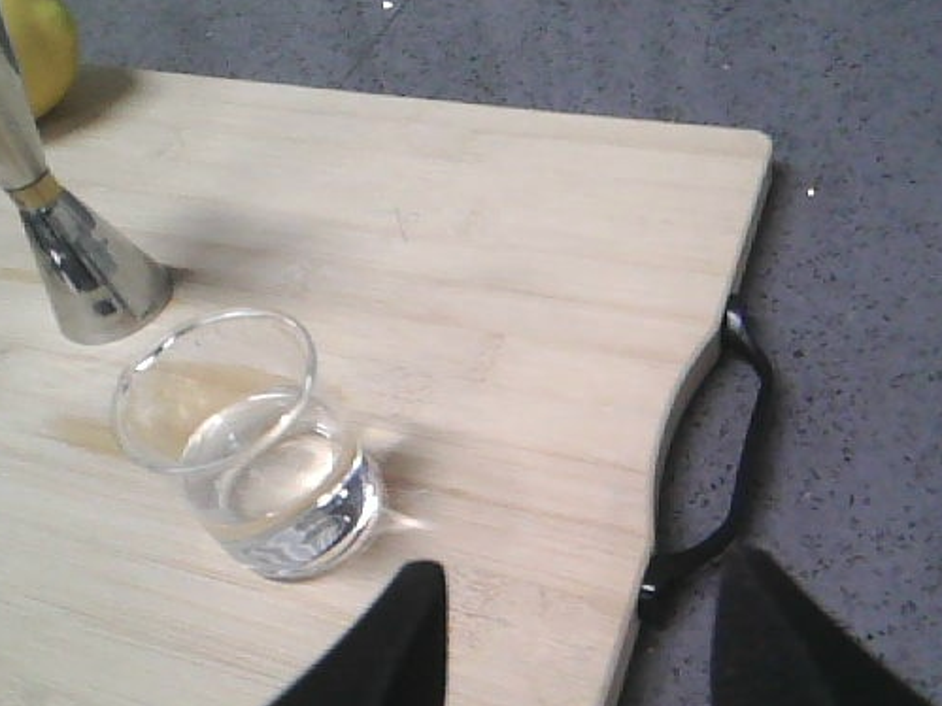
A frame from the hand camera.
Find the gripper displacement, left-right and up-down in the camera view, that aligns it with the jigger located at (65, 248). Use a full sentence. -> To aim the arm at the jigger located at (65, 248), jog it 16.5 cm left and 0.3 cm up.
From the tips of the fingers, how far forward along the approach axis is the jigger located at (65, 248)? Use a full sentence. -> In the gripper's forward direction, the gap from the tips to the jigger located at (65, 248) measures 19.5 cm.
